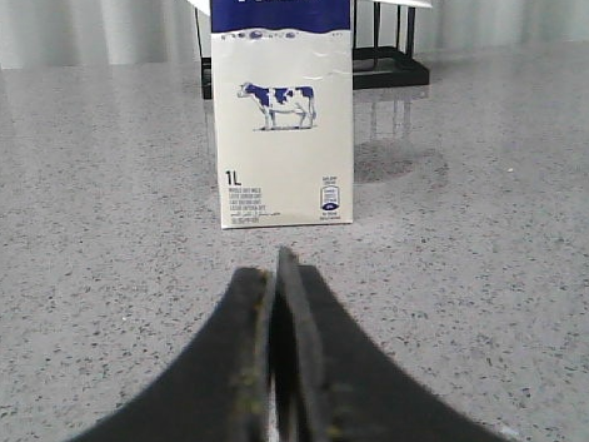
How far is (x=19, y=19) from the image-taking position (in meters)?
0.72

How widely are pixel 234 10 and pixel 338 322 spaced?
22.2 centimetres

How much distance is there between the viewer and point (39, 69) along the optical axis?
2.410ft

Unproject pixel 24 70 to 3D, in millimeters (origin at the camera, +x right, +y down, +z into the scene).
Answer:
(-334, -185, 738)

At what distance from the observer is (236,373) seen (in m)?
0.08

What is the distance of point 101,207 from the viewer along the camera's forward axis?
0.38 m

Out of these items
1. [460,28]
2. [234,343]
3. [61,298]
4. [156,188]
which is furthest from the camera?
[460,28]

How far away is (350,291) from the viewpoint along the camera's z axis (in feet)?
0.94

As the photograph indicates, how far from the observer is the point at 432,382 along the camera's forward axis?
0.23 m

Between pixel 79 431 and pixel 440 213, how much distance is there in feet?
0.74

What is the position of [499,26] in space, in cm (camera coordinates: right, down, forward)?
(26.4, -25.0, 78.4)

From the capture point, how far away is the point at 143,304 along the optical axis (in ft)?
0.92

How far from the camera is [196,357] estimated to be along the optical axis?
84 millimetres

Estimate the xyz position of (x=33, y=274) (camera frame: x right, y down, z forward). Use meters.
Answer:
(-0.131, 0.027, 0.308)

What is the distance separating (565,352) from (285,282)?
0.17m

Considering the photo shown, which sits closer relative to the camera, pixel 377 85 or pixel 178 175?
pixel 178 175

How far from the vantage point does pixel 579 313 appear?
10.61 inches

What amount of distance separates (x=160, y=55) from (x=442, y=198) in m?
0.51

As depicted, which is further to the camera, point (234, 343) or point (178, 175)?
point (178, 175)

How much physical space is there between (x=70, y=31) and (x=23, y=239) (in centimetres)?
49.8

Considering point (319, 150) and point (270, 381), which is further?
point (319, 150)

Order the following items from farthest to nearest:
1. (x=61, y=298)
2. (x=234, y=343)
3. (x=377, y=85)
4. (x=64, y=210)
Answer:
(x=377, y=85) > (x=64, y=210) > (x=61, y=298) > (x=234, y=343)

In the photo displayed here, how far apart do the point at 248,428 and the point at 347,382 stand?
15 millimetres
